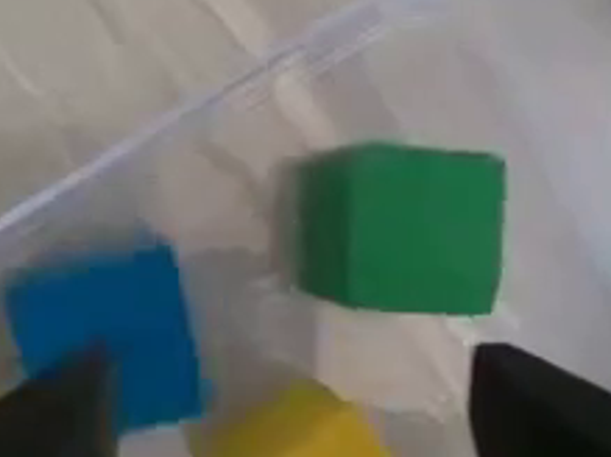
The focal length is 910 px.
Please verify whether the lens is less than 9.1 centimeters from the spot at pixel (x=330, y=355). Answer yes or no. No.
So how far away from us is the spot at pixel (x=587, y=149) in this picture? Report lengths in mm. In this image, the depth of the spot at pixel (x=587, y=149) is roughly 217 millimeters.
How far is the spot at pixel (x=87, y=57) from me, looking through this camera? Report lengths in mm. Along the camera's viewing axis, the spot at pixel (x=87, y=57) is 187 millimeters out.
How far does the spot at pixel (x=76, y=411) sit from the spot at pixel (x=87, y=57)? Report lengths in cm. The 3D distance between the spot at pixel (x=87, y=57) and the spot at pixel (x=76, y=411) comes to 12 centimeters.
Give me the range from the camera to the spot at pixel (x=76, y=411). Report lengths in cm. In this image, the depth of the spot at pixel (x=76, y=411) is roughly 8 centimeters.
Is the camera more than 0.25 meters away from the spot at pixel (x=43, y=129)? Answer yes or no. No.
